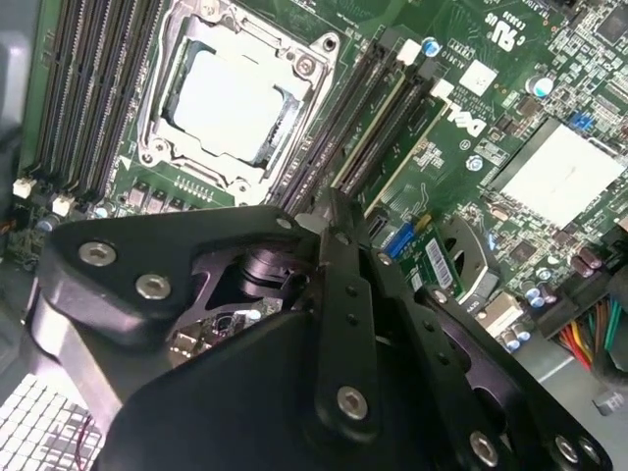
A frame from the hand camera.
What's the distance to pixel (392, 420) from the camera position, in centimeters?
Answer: about 7.1 cm
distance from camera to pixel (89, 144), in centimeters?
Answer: about 19.5 cm
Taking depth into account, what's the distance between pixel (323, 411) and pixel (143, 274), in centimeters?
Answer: about 4.1 cm
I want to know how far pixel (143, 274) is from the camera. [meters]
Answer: about 0.074 m
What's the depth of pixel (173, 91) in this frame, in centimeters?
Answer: about 18.1 cm
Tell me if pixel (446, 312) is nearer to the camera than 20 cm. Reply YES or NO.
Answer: YES
